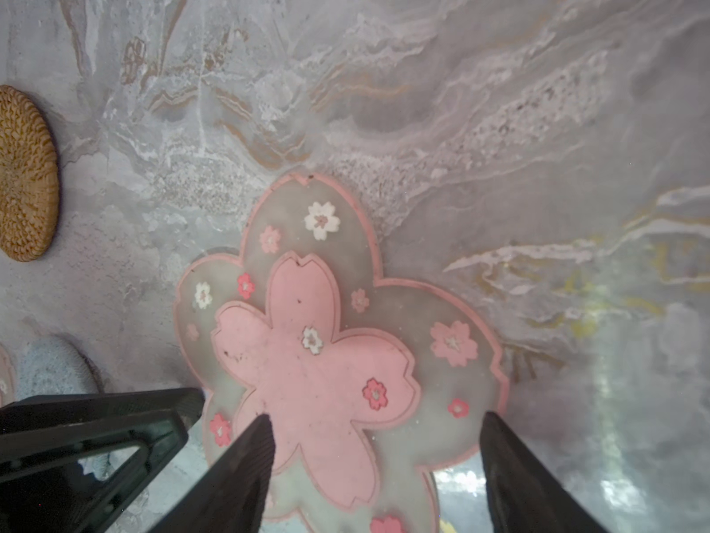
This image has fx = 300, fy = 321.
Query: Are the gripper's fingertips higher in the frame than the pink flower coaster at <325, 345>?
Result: No.
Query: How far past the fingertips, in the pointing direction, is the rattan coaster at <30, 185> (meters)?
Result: Roughly 0.129 m.
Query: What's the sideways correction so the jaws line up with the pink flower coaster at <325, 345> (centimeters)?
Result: For the pink flower coaster at <325, 345>: 1.8 cm to the left.
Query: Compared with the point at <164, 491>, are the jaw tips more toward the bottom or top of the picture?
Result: The jaw tips are closer to the top edge than the point at <164, 491>.
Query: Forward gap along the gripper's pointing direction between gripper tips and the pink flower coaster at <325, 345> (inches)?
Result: Approximately 1.3 in.
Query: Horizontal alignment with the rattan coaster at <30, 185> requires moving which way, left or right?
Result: Confirmed: left.
